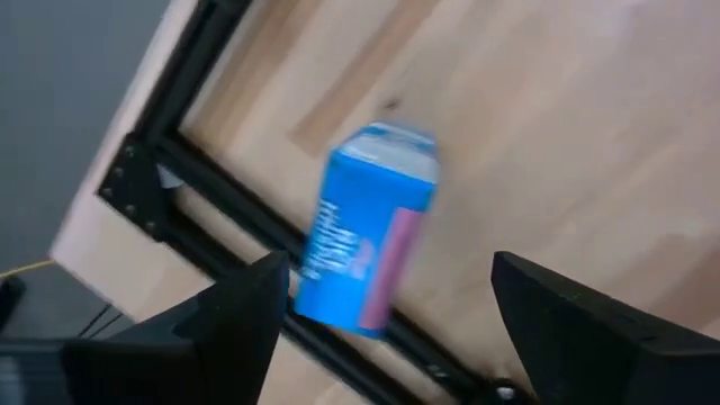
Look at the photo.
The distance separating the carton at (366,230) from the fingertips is 30 mm.
